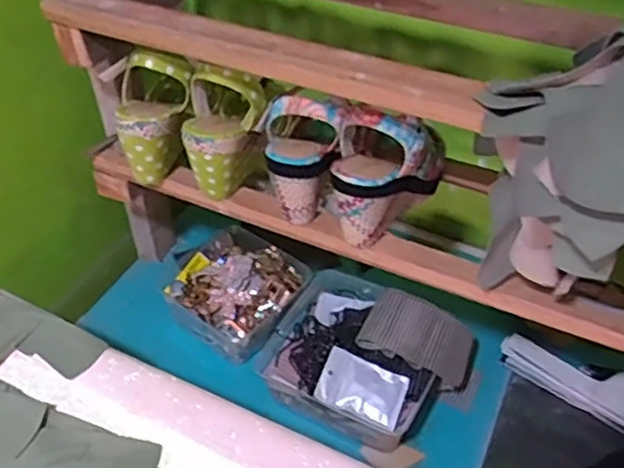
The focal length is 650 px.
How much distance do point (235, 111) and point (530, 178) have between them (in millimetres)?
410

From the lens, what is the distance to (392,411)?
2.432 ft

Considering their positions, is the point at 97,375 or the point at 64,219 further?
the point at 64,219

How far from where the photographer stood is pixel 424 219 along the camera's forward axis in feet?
3.45

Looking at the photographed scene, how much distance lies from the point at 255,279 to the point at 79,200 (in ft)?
0.92

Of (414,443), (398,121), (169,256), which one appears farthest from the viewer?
(169,256)

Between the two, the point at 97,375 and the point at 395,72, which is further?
the point at 97,375

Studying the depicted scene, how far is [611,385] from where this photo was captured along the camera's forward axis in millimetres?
790

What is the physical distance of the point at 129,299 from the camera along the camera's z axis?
3.086 feet

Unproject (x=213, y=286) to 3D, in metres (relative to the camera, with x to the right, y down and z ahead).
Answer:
(-0.130, 0.070, 0.859)

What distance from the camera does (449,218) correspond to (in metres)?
1.03

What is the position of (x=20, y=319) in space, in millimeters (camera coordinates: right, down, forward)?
(-319, 93, 710)

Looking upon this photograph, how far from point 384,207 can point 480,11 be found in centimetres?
20.6

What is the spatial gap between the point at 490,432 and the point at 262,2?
65.9 cm

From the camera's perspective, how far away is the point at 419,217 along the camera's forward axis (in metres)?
1.05

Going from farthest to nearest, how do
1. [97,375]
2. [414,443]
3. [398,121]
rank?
1. [414,443]
2. [97,375]
3. [398,121]

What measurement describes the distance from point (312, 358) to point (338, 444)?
10.9 centimetres

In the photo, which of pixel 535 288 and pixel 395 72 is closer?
pixel 395 72

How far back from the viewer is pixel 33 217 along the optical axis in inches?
33.40

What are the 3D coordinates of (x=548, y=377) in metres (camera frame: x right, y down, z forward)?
(0.296, 0.180, 0.812)

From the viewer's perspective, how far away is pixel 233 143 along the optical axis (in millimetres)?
660

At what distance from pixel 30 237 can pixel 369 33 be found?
52.3cm

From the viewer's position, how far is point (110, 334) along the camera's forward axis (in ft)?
2.98
